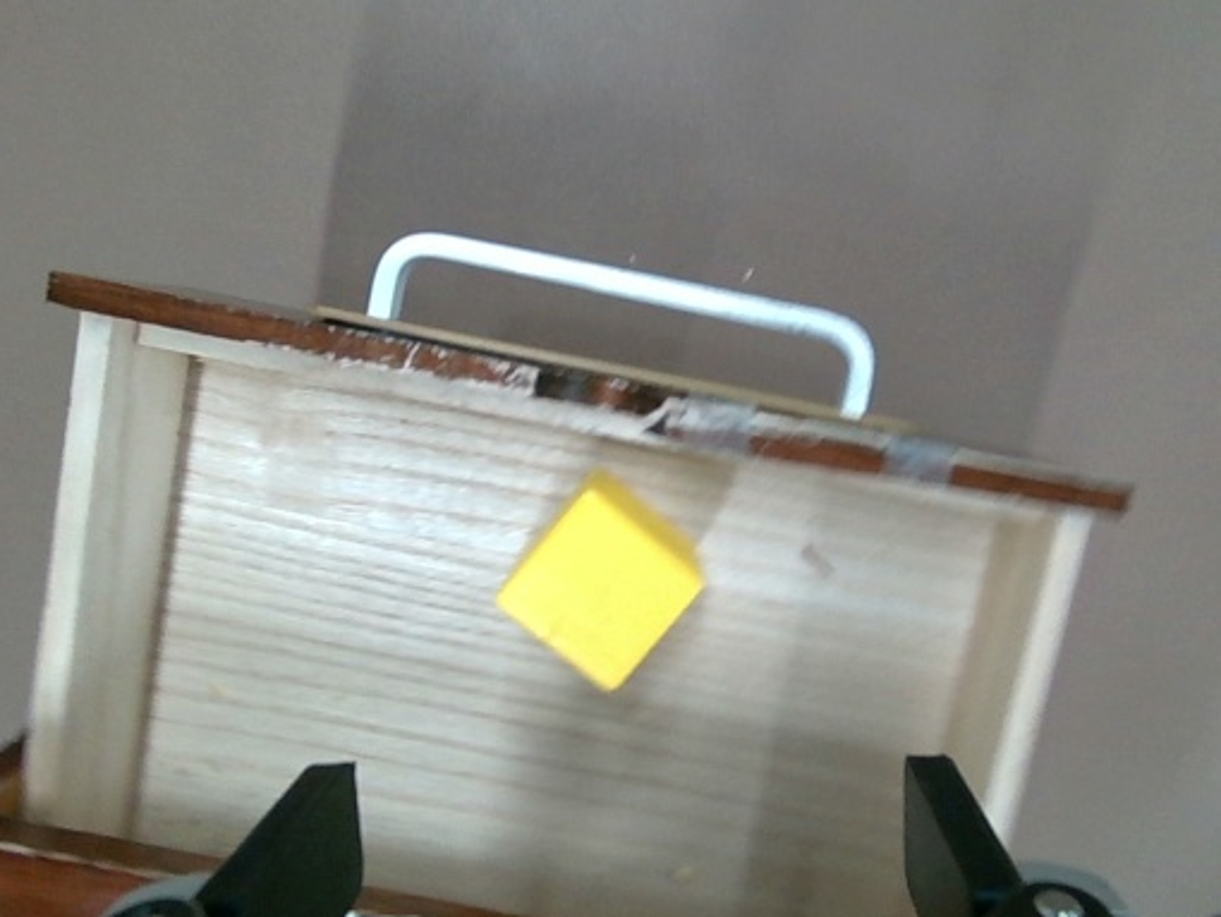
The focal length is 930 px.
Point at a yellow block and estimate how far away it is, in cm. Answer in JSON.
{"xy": [609, 578], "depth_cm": 29.9}
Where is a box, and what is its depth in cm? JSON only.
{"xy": [300, 496], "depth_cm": 33.8}
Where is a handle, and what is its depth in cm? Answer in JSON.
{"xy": [827, 326], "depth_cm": 30.1}
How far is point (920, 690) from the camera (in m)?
0.360
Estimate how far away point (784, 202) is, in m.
0.433
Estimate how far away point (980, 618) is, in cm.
34.8
